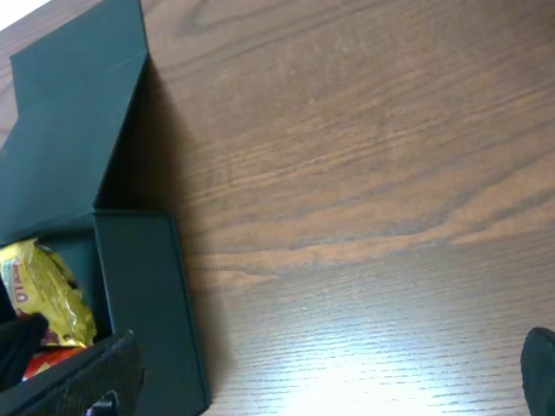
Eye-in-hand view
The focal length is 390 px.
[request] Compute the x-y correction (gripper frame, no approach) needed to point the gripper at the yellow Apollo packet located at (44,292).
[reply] left 232 millimeters and down 117 millimeters
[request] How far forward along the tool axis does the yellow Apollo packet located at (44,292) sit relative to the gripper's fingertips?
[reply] 189 millimeters
